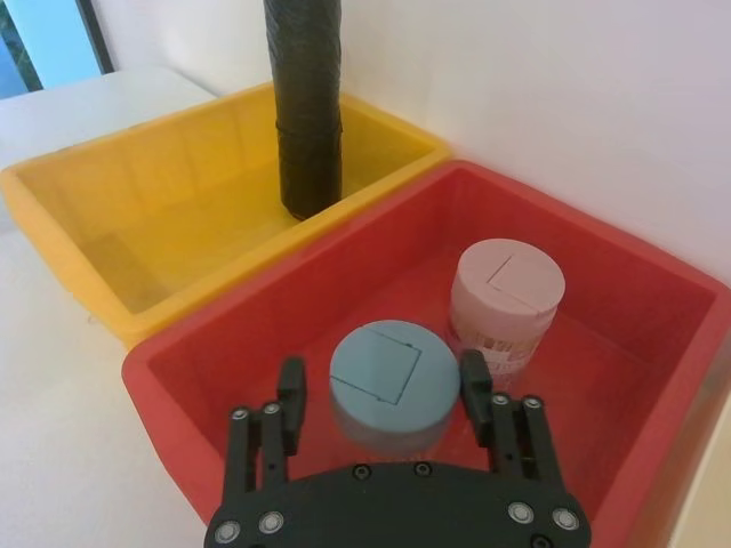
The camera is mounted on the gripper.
Find the distance between the pink round container at (x=504, y=295) and the camera.
19.8 cm
Depth reading at the blue-grey round container at (x=390, y=383)?
16.3 cm
The spot at pixel (x=687, y=438) — depth?
21.9 cm
Need the camera-distance difference: the spot at pixel (x=314, y=450) minus the spot at pixel (x=160, y=388).
5.0 cm
From where this photo was taken, how far away is the spot at pixel (x=71, y=152)?
29.2 cm
